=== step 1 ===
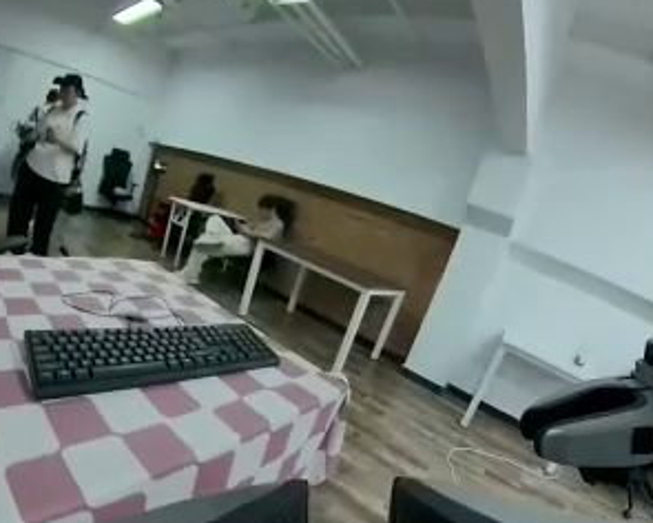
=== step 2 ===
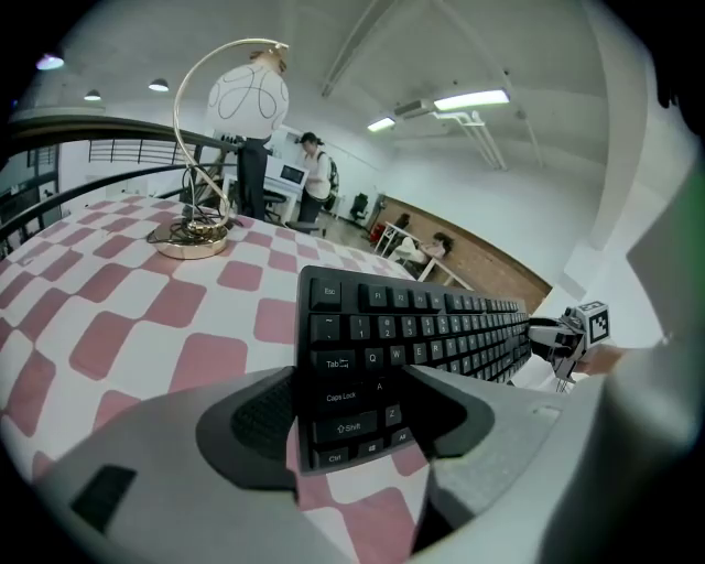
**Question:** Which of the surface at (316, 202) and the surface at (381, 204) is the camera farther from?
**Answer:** The surface at (381, 204)

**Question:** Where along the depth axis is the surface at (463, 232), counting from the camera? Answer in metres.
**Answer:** Around 2.83 m

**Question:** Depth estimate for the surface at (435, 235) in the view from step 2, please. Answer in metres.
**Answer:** Around 3.02 m

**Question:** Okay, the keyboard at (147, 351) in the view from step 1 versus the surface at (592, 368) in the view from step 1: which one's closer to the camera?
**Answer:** The keyboard at (147, 351) in the view from step 1

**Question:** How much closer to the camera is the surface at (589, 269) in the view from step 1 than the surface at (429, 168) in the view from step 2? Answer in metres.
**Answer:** 1.38 m

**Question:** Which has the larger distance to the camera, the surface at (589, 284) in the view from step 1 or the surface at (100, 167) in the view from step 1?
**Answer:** The surface at (100, 167) in the view from step 1

